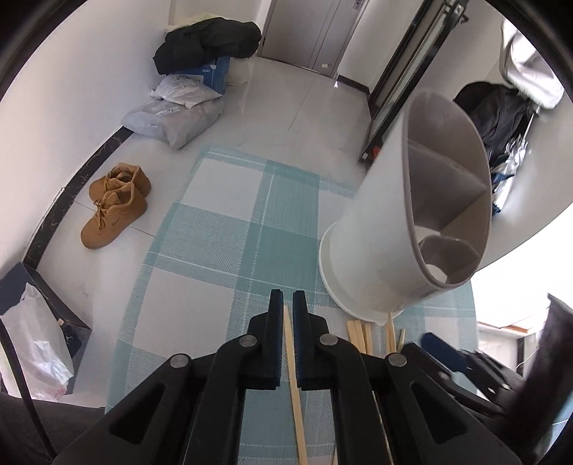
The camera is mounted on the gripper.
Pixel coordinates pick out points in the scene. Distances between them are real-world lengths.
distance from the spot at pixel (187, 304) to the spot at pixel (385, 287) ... 150 mm.
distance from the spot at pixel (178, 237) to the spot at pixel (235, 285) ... 69 mm.
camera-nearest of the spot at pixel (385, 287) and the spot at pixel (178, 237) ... The spot at pixel (385, 287).
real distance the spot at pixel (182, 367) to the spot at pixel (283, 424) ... 129 mm.
